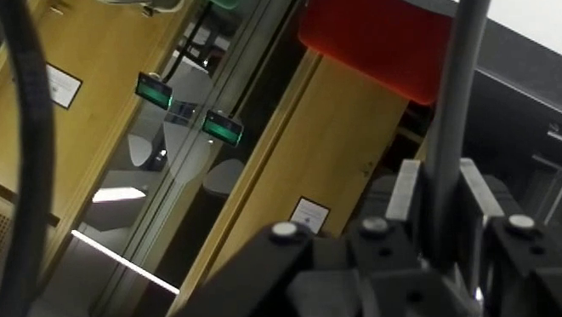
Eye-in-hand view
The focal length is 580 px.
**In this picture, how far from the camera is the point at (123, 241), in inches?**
177.1 in

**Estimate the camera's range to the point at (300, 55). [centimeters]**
413.8 cm

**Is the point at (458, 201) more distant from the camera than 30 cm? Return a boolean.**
false

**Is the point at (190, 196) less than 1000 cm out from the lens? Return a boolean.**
true

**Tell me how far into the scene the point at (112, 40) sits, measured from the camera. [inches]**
167.7 in

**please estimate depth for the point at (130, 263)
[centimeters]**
437.1 cm

